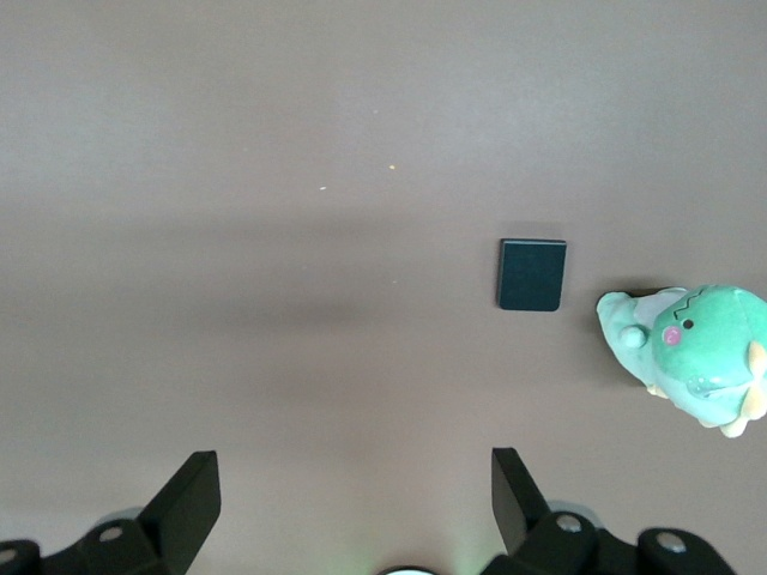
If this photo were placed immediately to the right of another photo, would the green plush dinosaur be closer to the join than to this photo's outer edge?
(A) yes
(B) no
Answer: (B)
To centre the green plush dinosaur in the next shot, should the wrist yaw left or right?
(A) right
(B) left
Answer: (A)
